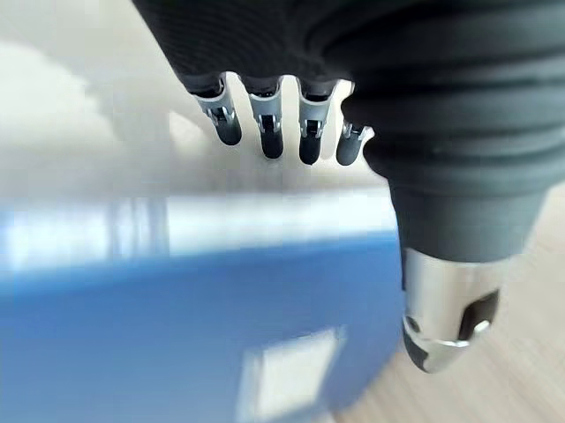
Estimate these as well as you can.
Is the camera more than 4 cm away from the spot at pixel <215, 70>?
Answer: yes
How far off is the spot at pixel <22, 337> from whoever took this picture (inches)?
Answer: It's roughly 4.3 in from the lens.
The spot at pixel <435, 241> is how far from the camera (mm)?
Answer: I'd estimate 66 mm.
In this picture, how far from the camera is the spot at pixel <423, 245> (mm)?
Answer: Around 69 mm.
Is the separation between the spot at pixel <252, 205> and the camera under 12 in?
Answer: yes
